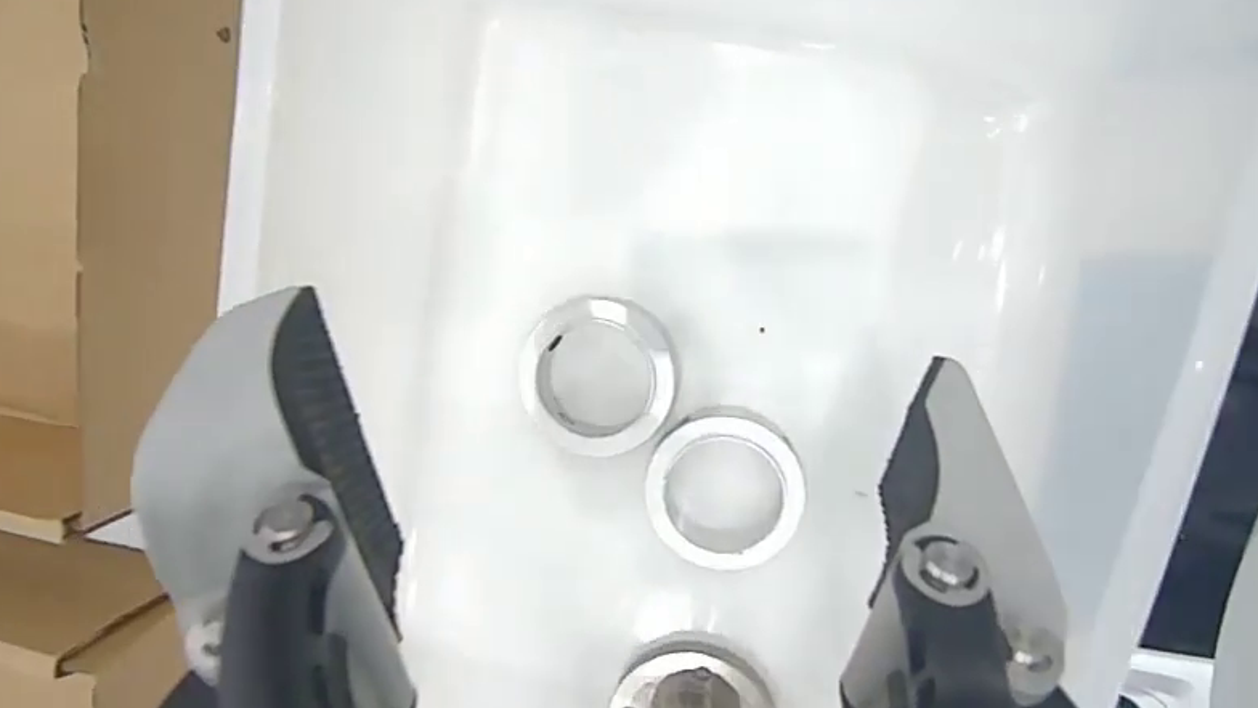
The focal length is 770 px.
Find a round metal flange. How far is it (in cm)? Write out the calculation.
Position in the image: (618, 315)
Edge pixels: (597, 296), (597, 456)
Size in pixels = 456 - 296 = 160 px
True size: about 5.0 cm
Distance = focal length * true size / size in pixels = 770 * 5.0 / 160 = 24.1 cm
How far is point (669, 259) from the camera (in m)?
0.241
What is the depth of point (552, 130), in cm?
24.2
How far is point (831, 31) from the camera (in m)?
0.224
